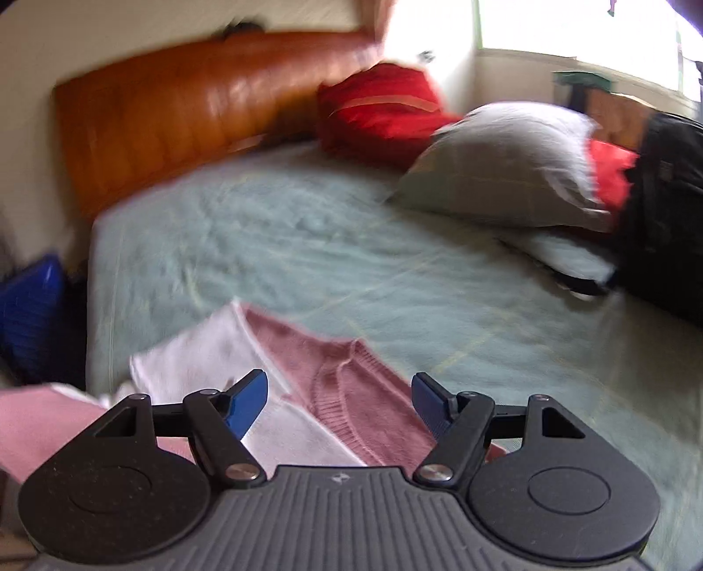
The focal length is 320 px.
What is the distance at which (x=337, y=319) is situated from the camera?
38.3cm

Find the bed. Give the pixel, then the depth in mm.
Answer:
(272, 246), 538 mm

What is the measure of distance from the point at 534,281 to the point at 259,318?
1.244 feet

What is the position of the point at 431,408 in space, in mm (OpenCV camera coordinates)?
(31, 36, 104)

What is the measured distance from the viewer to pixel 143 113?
0.862 metres

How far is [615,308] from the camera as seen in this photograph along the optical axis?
34.7 centimetres

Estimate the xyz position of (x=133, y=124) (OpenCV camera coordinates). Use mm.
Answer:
(-730, -624, 859)

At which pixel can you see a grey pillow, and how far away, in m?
[505,167], 0.521 m

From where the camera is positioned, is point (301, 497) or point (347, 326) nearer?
point (301, 497)

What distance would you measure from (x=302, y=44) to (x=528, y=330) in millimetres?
1440

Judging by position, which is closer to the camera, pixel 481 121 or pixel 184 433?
pixel 184 433

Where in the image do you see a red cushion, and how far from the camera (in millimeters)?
[382,106], 940 millimeters

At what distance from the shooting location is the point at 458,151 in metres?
0.596

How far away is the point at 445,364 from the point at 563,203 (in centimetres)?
38.2

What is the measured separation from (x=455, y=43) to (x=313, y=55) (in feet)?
4.279

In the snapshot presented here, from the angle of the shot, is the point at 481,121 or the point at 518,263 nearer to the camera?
the point at 518,263

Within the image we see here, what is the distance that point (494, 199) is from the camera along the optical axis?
53.5cm

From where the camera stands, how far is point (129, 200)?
917 mm

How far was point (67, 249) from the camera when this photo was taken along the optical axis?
971 millimetres

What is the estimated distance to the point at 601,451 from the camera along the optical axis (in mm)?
52
